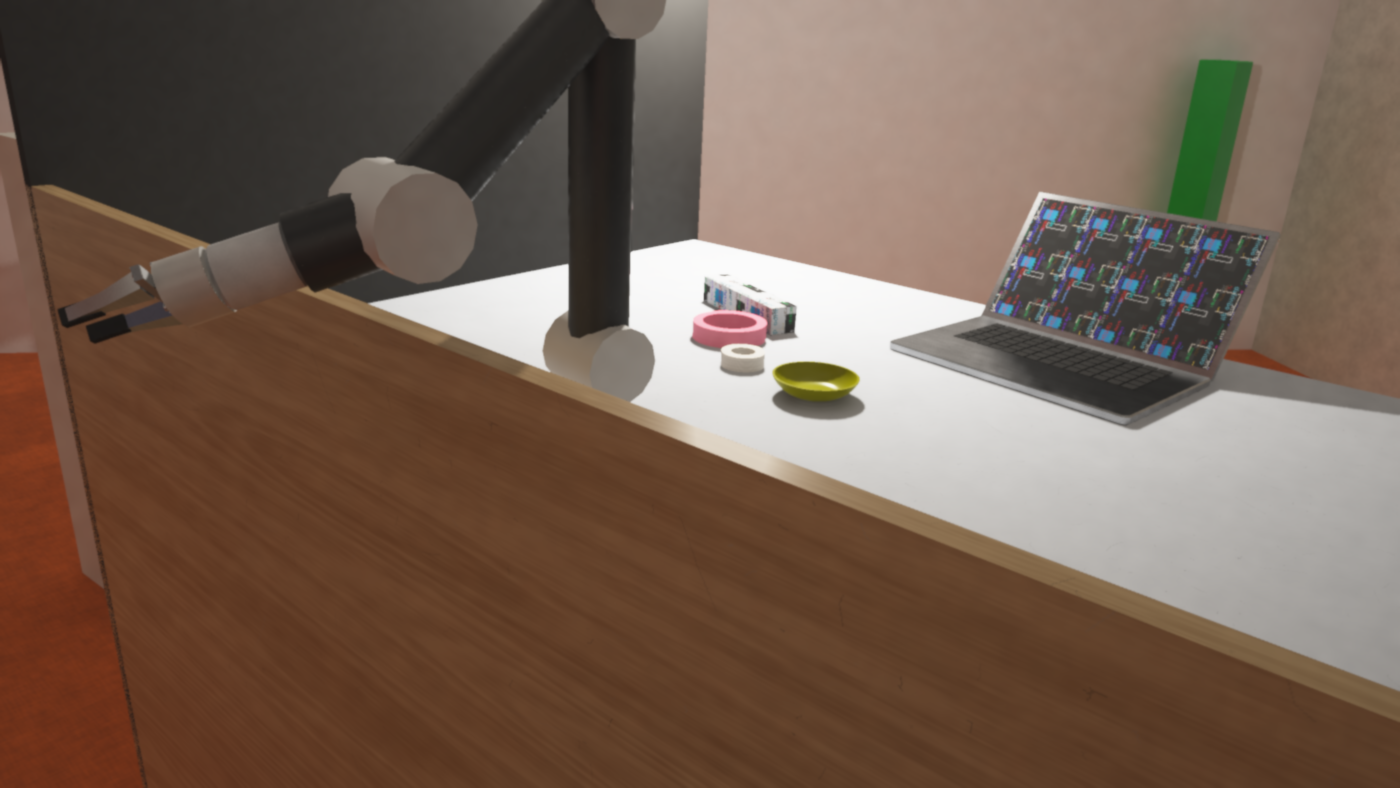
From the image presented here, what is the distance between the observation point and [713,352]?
4.324 ft

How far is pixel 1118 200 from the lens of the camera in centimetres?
415.7

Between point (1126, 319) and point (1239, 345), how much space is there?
11.958 ft

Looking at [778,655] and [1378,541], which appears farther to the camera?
[1378,541]

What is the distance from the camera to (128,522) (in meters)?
1.161

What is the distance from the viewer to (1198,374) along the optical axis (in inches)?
50.51

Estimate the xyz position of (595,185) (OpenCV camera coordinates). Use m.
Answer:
(-0.087, -0.174, 0.822)

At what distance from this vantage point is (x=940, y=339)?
4.523 feet

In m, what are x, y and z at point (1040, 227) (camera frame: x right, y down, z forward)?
(0.517, -0.253, 1.496)

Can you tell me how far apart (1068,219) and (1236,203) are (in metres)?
3.325

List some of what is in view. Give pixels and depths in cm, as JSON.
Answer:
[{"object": "laptop", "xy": [1107, 308], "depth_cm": 138.8}]

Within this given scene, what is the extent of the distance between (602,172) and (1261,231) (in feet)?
3.105

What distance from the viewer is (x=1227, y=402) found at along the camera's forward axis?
122.4 cm

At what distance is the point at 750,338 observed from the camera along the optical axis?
4.392 ft

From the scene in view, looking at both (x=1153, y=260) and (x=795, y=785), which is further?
(x=1153, y=260)

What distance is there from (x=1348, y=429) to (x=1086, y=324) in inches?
13.85

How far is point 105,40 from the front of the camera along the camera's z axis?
111.5cm

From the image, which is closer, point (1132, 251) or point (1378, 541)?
point (1378, 541)
